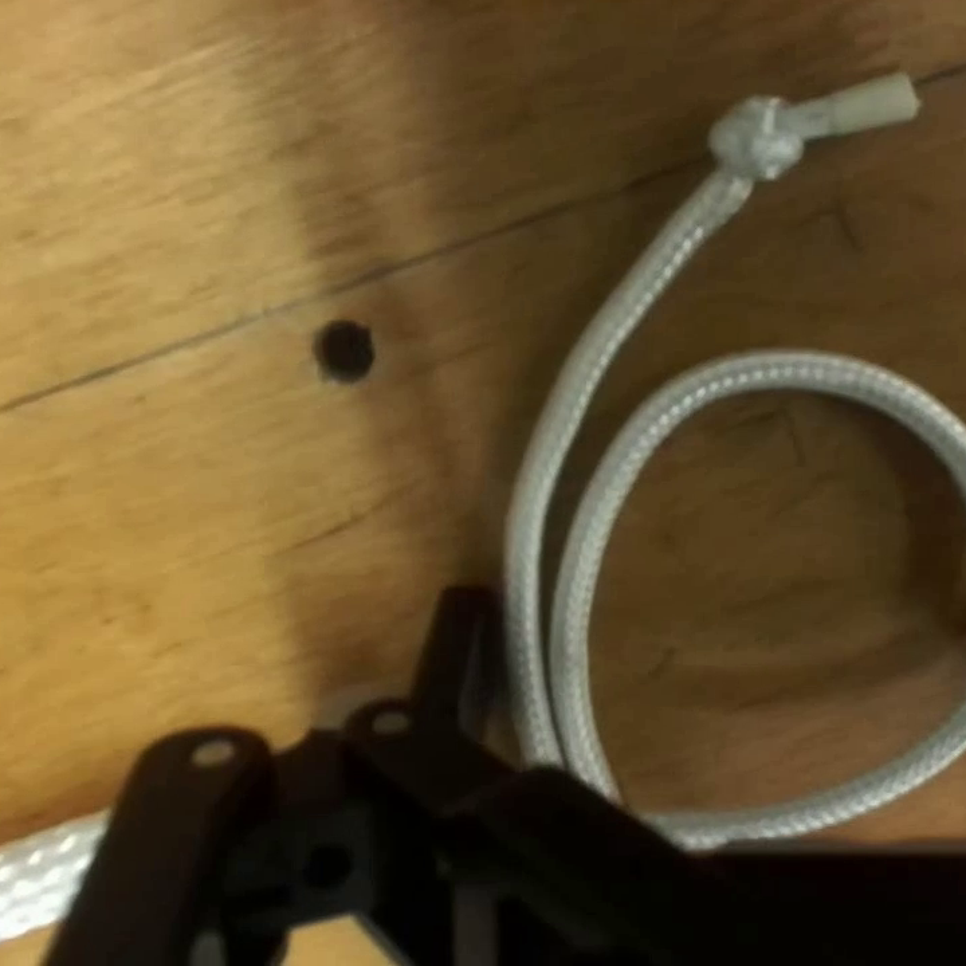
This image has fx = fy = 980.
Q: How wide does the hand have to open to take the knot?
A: Something like 1.0 cm.
